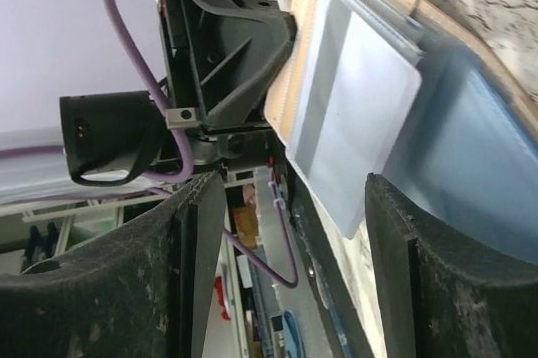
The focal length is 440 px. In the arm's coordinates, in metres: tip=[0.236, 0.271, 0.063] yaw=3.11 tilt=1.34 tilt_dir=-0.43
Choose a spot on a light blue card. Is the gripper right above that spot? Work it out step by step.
Light blue card: at (492, 163)
Where the gripper would land: (397, 164)
Offset right in the picture ≈ 0.038 m
Offset up in the picture ≈ 0.023 m
Picture right, in the arm's axes = (cos(yaw), sin(yaw)) = (cos(3.11), sin(3.11)) = (-1.000, 0.032)
Picture up, in the arm's axes = (-sin(yaw), cos(yaw)) = (-0.032, -1.000)
Move = offset right × picture right + offset up × picture up = 0.038 × (-1.000, 0.032) + 0.023 × (-0.032, -1.000) = (-0.039, -0.022) m
New position = tip + move = (0.236, 0.271) + (-0.039, -0.022) = (0.197, 0.249) m
Length of the move = √((-0.039)² + (-0.022)²) = 0.045 m
Lined up (within 0.02 m)? 0.045 ≥ 0.02, so no
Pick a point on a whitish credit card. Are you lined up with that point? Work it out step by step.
Whitish credit card: at (352, 108)
Where the gripper would land: (397, 164)
Offset right in the picture ≈ -0.011 m
Offset up in the picture ≈ 0.020 m
Picture right, in the arm's axes = (cos(yaw), sin(yaw)) = (cos(3.11), sin(3.11)) = (-1.000, 0.032)
Picture up, in the arm's axes = (-sin(yaw), cos(yaw)) = (-0.032, -1.000)
Move = offset right × picture right + offset up × picture up = -0.011 × (-1.000, 0.032) + 0.020 × (-0.032, -1.000) = (0.010, -0.020) m
New position = tip + move = (0.236, 0.271) + (0.010, -0.020) = (0.246, 0.251) m
Length of the move = √(0.010² + (-0.020)²) = 0.022 m
Lined up (within 0.02 m)? 0.022 ≥ 0.02, so no
